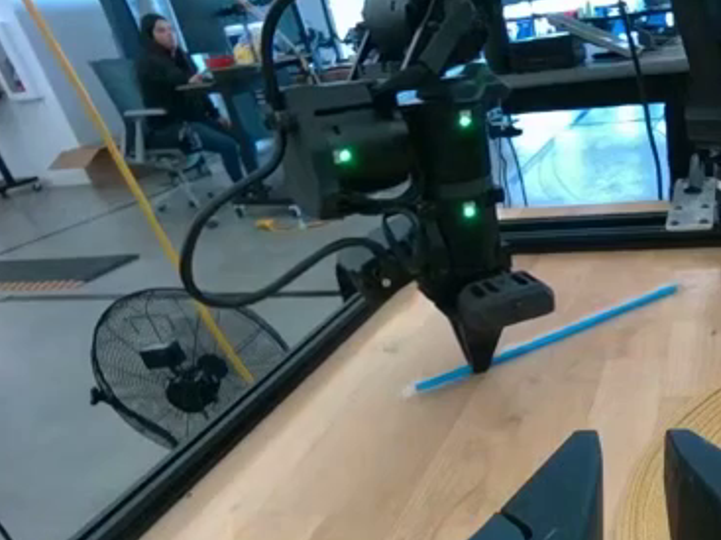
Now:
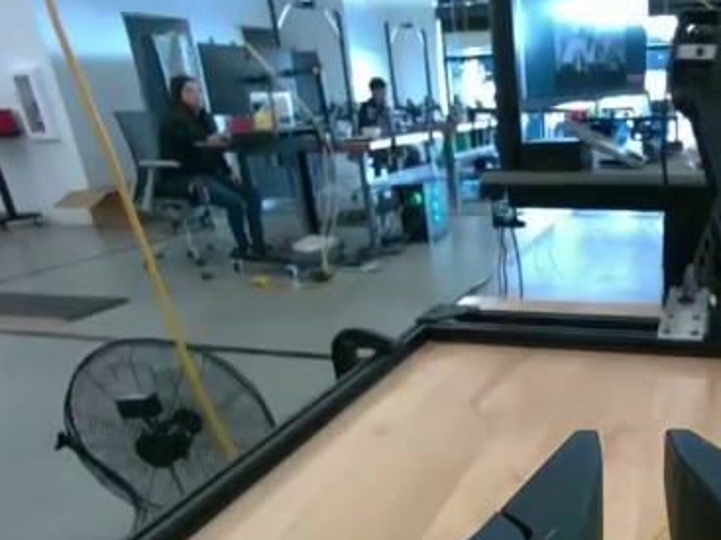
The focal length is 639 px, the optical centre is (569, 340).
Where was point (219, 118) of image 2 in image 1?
[197, 58]
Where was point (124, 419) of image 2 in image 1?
[150, 369]
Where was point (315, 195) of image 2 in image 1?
hidden
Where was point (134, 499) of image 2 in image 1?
[173, 444]
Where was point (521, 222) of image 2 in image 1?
[518, 130]
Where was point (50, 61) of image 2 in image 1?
[14, 14]
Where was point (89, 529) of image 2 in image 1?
[137, 476]
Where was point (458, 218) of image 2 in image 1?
hidden
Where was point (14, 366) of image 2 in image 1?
[40, 330]
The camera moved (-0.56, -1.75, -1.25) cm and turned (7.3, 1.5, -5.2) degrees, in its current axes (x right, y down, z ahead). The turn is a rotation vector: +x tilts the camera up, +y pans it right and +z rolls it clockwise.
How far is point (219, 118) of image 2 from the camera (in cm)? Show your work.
Same point in image 1: (197, 58)
Lens distortion: small
Without the rotation = (197, 58) rotated by (-7.3, -1.5, 5.2) degrees = (216, 116)
Disparity in x = 216 - 219 = -3 px, too small to triangulate
Depth by eye ~ 417.6 cm
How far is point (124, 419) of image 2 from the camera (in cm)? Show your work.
Same point in image 1: (150, 369)
Lens distortion: small
Without the rotation = (150, 369) rotated by (-7.3, -1.5, 5.2) degrees = (116, 412)
Disparity in x = 116 - 124 = -8 px, too small to triangulate
Depth by eye ~ 161.7 cm
